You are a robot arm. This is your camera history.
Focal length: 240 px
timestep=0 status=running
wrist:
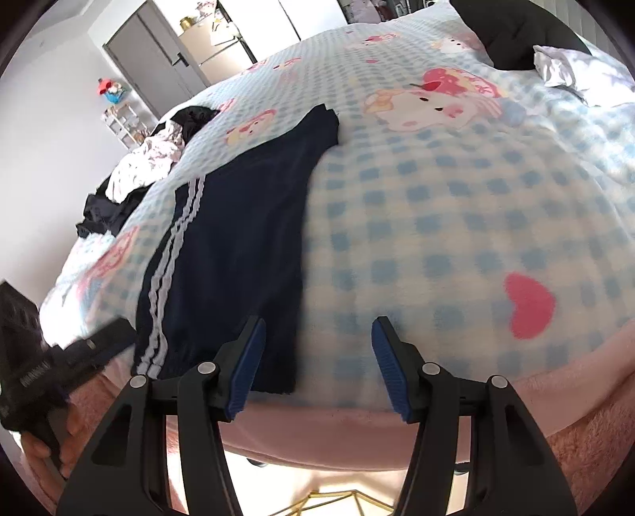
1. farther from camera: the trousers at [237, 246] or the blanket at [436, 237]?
The trousers.
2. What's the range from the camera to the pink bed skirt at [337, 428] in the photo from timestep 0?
~11.0 cm.
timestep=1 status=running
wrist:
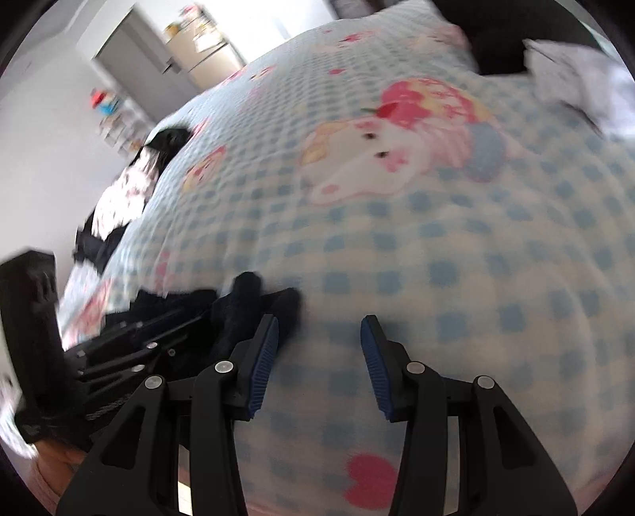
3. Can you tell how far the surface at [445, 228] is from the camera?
~12.5 cm.
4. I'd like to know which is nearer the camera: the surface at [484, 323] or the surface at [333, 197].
The surface at [484, 323].
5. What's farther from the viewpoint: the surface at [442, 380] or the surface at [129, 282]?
The surface at [129, 282].
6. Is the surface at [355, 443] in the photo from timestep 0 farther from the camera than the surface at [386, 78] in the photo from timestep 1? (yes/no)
No.
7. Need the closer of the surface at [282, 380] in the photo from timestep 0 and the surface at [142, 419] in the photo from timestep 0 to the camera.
The surface at [142, 419] in the photo from timestep 0.
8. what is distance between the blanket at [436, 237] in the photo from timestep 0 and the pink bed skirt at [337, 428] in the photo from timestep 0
~12.1 cm.
